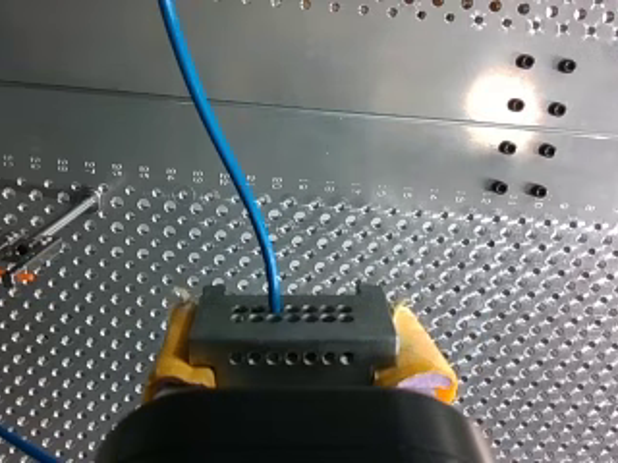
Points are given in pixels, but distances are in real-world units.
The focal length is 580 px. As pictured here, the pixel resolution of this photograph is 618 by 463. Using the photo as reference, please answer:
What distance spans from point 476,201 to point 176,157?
22.9 cm

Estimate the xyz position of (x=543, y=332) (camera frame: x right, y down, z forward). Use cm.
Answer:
(19.2, 8.3, 48.6)

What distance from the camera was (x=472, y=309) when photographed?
47.7 centimetres

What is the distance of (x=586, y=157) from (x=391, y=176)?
144 mm

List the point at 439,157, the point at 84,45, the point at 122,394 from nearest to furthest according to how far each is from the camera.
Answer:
1. the point at 84,45
2. the point at 439,157
3. the point at 122,394

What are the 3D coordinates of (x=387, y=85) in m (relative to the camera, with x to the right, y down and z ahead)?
(0.056, -0.104, 0.423)

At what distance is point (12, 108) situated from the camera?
41.4 centimetres

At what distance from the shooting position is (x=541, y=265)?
1.538 feet

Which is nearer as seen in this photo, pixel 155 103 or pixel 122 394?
pixel 155 103

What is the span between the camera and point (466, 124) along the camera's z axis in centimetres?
43.6

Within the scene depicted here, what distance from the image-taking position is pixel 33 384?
477 millimetres

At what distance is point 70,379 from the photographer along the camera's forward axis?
0.478m

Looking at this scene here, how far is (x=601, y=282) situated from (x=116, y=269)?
38.5cm

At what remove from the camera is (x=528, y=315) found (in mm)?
483

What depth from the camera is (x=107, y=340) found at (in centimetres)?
46.9

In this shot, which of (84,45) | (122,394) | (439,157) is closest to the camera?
(84,45)

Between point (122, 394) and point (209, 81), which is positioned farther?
point (122, 394)

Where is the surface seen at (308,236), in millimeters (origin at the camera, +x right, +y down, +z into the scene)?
(-1, 4, 453)

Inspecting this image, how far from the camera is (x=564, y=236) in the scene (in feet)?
1.520

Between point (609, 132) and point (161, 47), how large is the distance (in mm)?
330

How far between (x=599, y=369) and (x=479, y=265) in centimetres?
14.4

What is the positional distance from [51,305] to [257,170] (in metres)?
0.201

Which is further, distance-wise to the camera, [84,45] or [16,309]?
[16,309]
